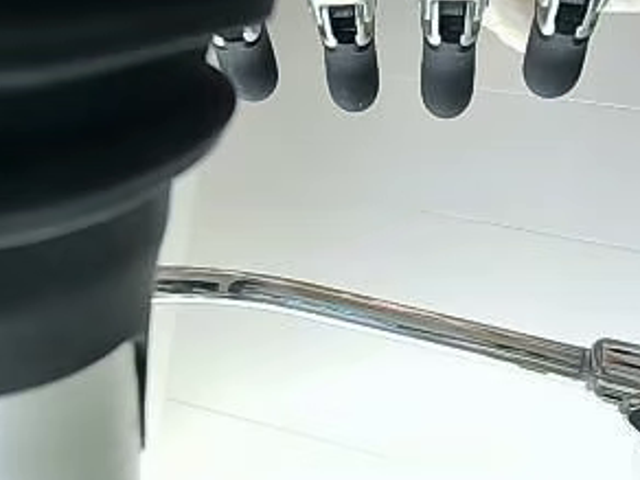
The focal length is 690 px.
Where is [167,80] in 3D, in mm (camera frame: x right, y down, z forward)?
(-13, -14, 61)

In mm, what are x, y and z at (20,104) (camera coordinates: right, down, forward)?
(-22, -10, 52)

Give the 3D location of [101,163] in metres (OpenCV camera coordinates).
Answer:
(-0.017, -0.006, 0.056)

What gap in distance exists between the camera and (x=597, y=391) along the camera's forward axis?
43.8cm

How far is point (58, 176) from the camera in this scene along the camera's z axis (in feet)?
0.178

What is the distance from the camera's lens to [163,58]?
0.195 ft

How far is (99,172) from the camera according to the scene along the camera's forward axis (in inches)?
2.22

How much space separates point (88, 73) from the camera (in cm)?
5.5

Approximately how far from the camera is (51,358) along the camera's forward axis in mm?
61

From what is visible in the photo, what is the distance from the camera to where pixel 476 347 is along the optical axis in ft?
1.589

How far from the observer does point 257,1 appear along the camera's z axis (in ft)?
0.224

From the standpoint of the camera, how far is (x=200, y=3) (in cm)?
5.9
